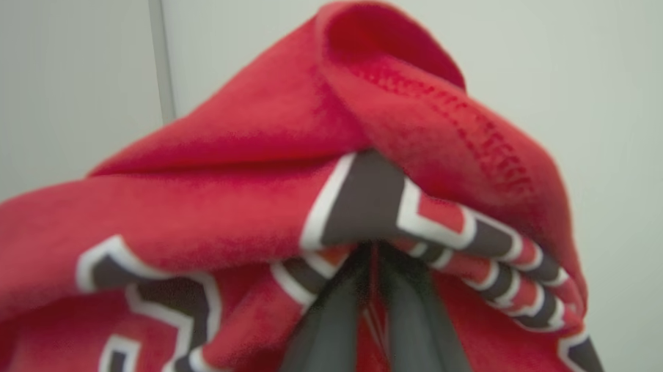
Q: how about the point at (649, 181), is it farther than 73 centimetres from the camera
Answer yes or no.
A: no
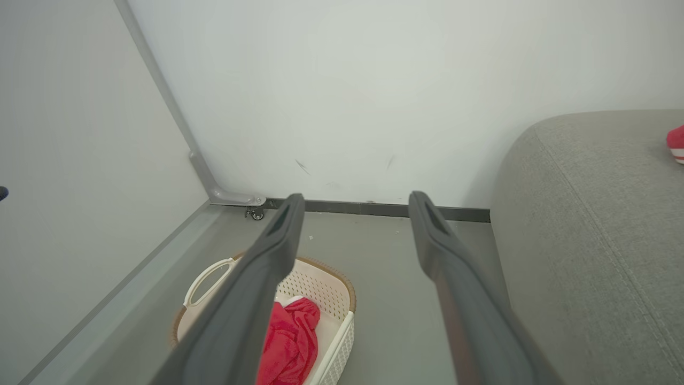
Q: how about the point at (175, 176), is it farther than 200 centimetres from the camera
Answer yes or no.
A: no
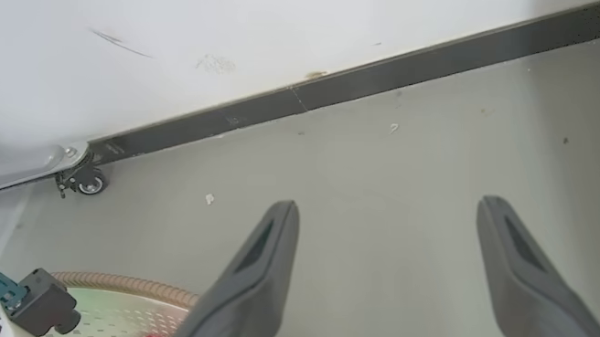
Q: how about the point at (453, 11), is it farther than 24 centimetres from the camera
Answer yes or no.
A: yes
